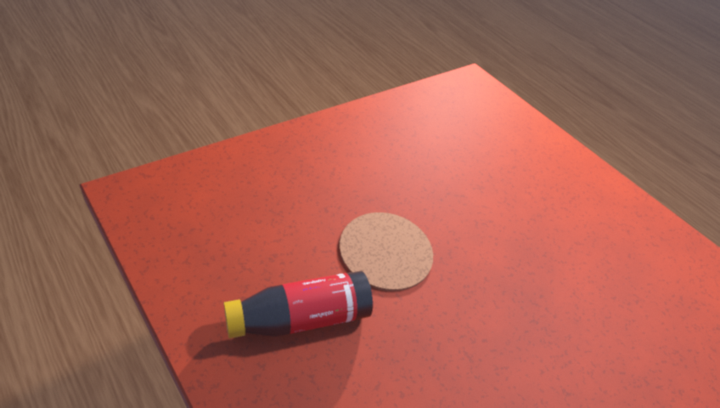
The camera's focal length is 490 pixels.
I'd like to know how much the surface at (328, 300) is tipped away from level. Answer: 28°.
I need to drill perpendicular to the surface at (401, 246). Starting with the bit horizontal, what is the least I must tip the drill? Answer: 90°.
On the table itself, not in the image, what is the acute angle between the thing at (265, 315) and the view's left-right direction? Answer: 18°.
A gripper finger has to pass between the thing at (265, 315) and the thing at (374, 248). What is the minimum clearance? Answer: 0.013 metres.
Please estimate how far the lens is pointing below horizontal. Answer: 47°.
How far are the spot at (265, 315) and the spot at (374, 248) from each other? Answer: 0.148 metres.
